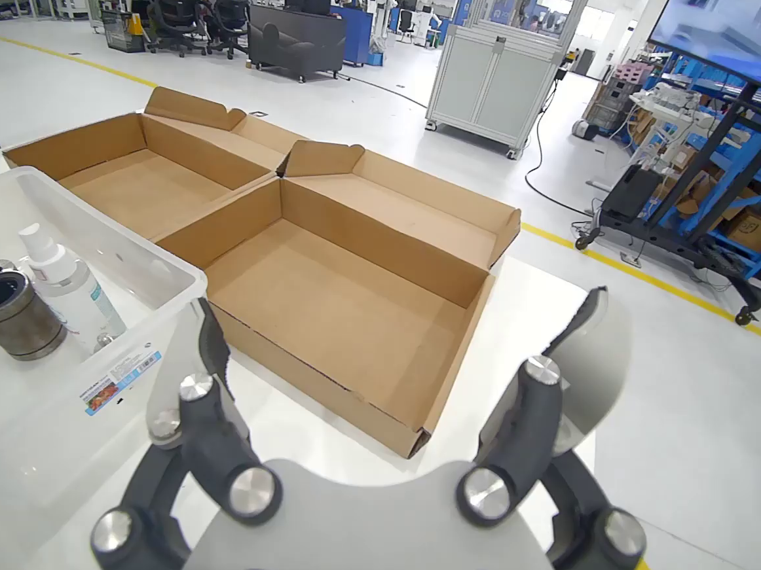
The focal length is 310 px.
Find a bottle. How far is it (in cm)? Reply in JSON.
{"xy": [67, 292], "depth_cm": 23.8}
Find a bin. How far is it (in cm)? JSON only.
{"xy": [170, 285], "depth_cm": 29.0}
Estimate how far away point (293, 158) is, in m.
0.454
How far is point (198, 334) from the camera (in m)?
0.098
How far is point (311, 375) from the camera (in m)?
0.276
